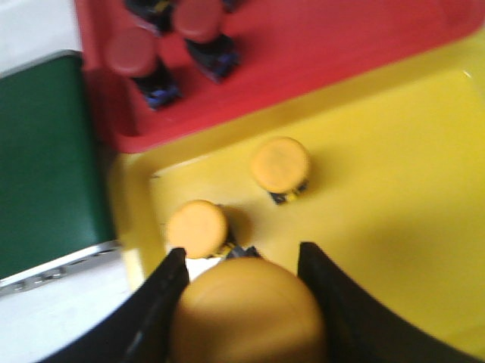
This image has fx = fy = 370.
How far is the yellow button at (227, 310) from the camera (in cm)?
8.5
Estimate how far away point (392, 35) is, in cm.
33.1
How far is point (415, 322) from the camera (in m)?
0.280
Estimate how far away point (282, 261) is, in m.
0.301
